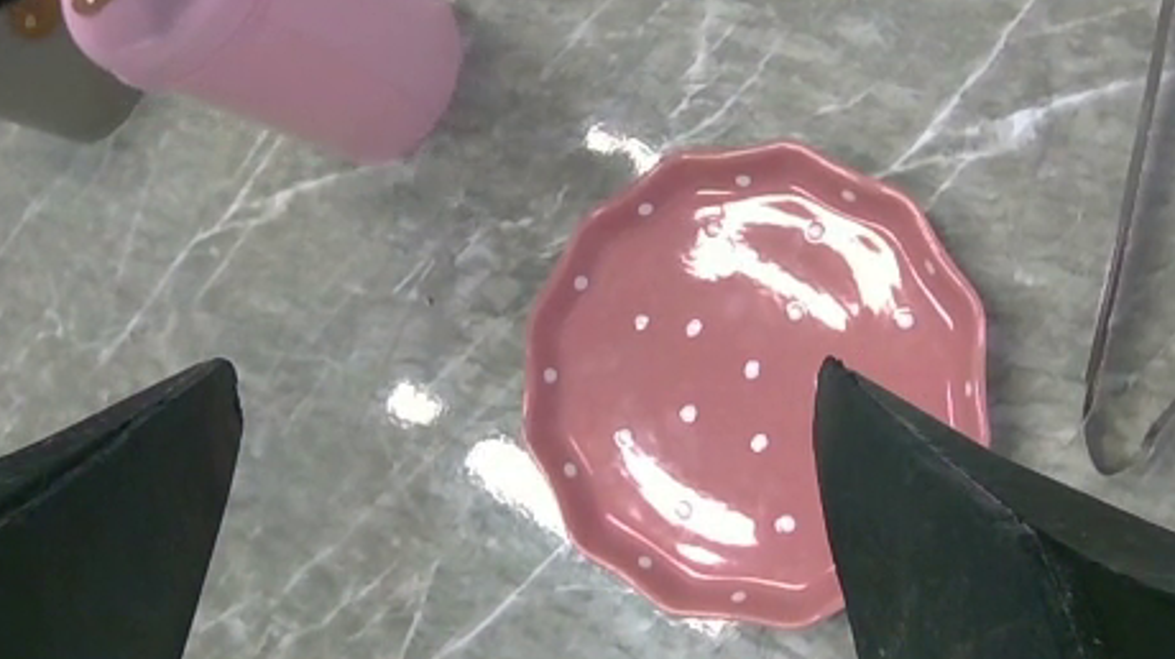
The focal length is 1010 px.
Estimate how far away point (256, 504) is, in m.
0.543
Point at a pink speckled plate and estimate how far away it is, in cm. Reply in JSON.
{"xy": [693, 312], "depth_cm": 43.6}
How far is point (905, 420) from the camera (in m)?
0.115
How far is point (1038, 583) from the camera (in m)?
0.078
